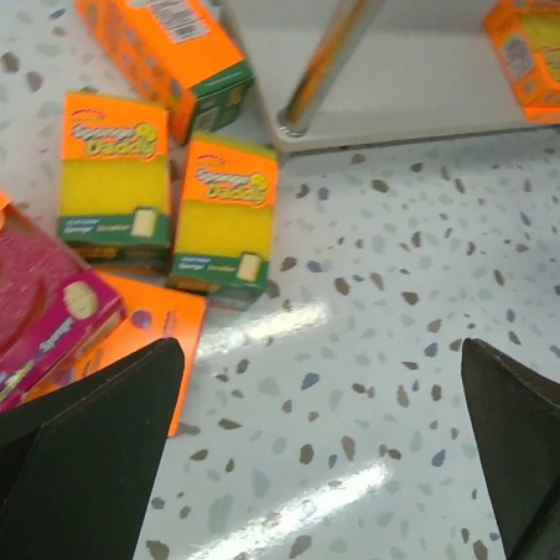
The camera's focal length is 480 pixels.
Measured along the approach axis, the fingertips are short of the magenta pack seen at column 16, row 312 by nine centimetres.
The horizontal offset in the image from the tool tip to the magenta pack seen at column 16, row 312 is eighteen centimetres left.
